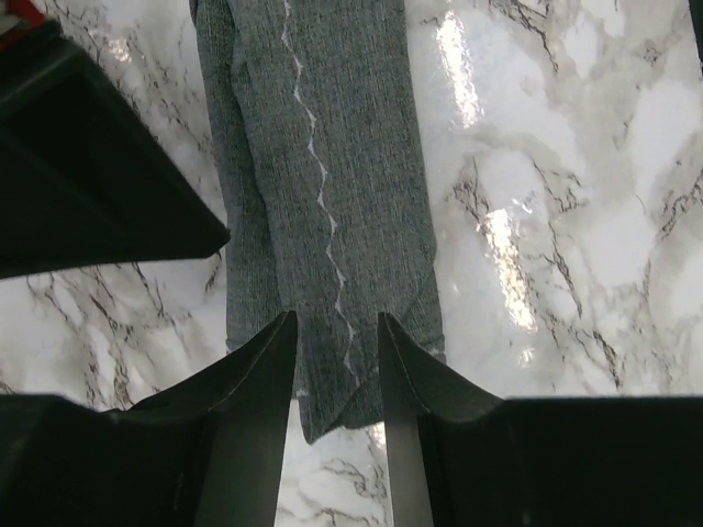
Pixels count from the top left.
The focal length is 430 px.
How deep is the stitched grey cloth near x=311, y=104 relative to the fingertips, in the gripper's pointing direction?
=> About 0.089 m
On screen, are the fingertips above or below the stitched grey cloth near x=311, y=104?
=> Below
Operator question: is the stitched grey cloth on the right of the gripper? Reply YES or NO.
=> NO
